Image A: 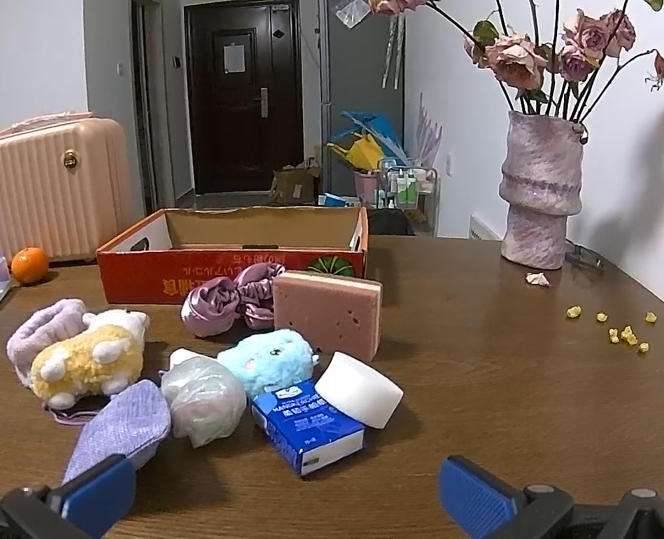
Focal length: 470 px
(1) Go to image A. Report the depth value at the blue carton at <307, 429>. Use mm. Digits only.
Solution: 305
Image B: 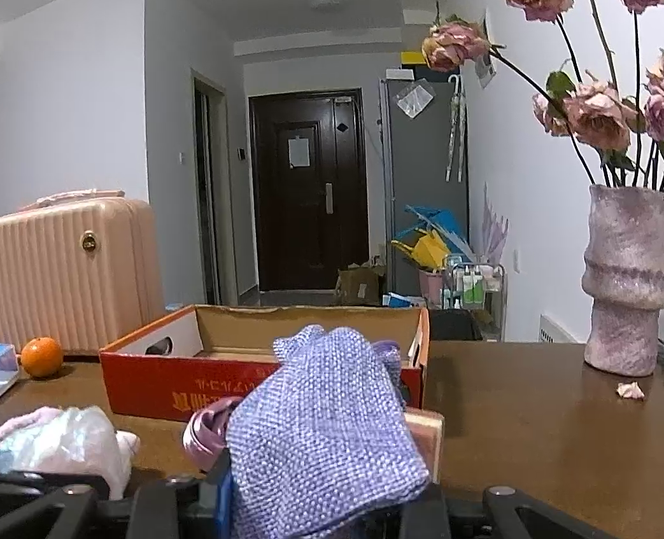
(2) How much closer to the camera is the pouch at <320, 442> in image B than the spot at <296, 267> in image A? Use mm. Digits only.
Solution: 427
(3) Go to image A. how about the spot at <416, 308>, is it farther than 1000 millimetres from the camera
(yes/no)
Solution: No
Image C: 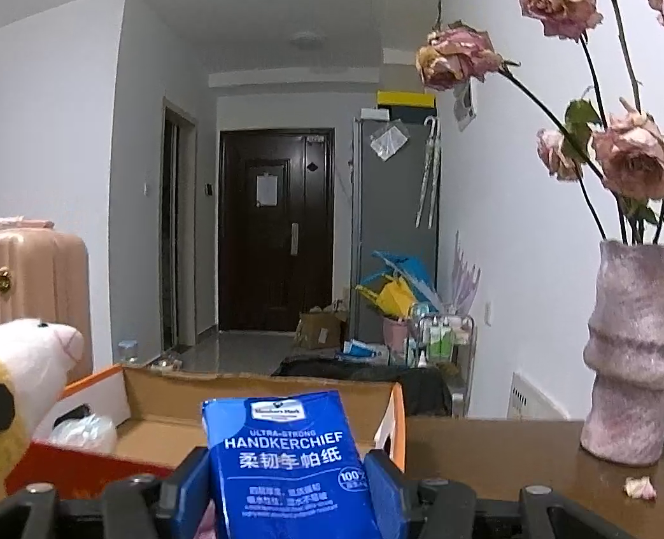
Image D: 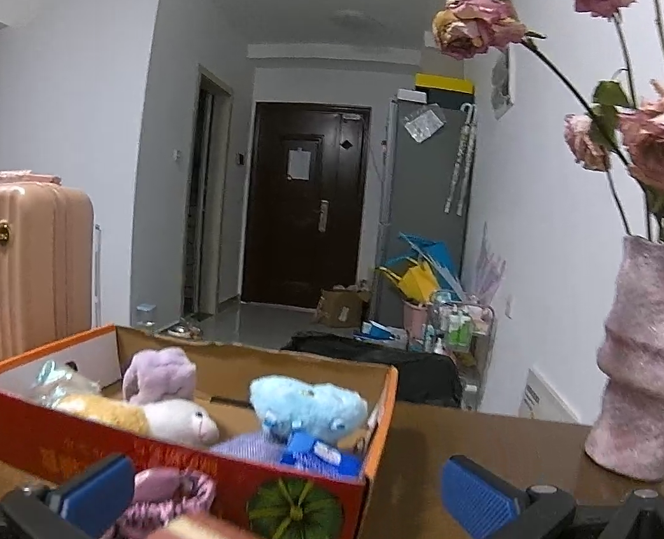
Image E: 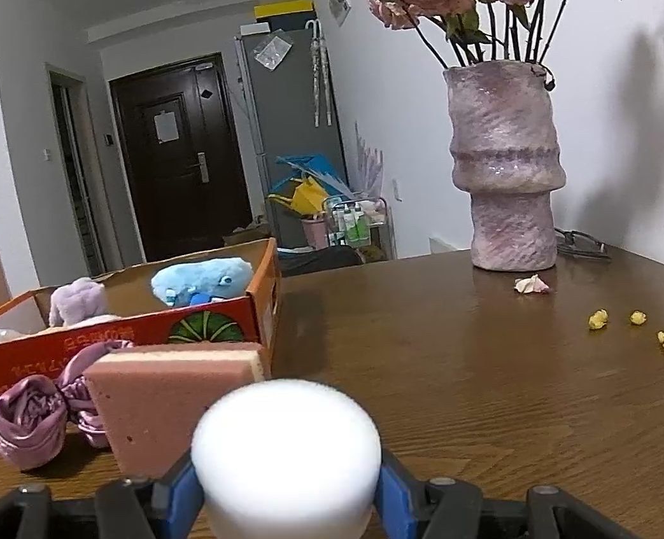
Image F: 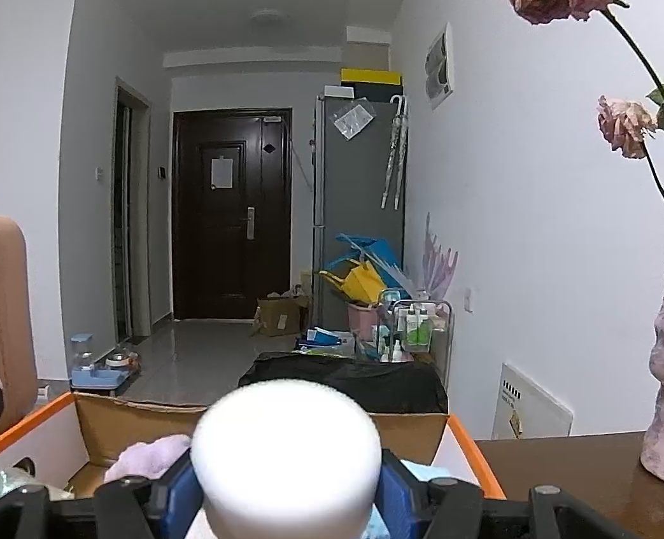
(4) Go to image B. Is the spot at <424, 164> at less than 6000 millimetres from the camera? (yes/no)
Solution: Yes
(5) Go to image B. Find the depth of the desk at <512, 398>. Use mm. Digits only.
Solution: 482
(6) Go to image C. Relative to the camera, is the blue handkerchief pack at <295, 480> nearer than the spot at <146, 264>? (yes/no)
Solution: Yes
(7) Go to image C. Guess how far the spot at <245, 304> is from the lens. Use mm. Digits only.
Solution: 4914
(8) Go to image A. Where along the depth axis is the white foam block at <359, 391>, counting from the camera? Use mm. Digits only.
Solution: 323
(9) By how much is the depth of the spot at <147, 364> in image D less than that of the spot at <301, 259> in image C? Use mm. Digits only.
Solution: 4503
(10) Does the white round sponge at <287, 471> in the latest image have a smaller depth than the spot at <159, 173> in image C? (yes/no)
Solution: Yes
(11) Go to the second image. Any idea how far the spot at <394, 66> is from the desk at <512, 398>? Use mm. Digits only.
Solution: 4743
